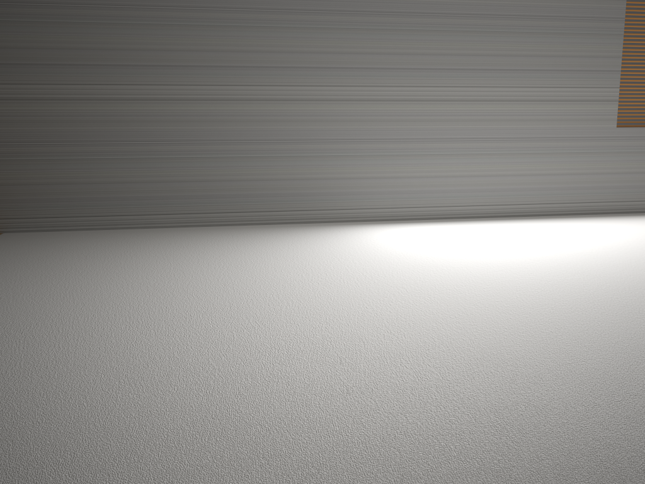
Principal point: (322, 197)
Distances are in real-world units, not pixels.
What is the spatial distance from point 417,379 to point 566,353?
0.55 metres

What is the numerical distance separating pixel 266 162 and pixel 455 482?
9.42ft

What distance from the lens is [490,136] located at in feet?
13.4

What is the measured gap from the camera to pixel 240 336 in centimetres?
198

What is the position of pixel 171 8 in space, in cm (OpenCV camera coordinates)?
(-98, -123, 361)

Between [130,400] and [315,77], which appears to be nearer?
[130,400]

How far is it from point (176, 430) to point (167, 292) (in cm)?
113

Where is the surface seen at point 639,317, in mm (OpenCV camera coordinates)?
(1226, 466, 2153)

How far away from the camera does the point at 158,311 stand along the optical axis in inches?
87.7

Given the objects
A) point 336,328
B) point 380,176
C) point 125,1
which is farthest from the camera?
point 380,176

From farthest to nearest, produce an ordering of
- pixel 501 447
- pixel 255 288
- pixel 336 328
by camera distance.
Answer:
pixel 255 288, pixel 336 328, pixel 501 447

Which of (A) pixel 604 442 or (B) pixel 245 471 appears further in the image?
(A) pixel 604 442

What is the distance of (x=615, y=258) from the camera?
303 centimetres

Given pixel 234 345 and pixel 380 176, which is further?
pixel 380 176

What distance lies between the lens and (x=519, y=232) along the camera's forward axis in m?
3.66

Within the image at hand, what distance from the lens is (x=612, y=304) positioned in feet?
7.55

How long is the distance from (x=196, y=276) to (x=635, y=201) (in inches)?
137

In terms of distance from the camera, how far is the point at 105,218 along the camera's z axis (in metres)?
3.75

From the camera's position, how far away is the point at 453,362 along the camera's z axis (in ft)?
5.82

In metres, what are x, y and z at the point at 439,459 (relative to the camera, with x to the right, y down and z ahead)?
(0.27, 0.60, 1.28)

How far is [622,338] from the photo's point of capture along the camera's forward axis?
196 centimetres

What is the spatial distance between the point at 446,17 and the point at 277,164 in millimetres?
1570

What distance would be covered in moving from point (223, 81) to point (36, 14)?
3.98ft
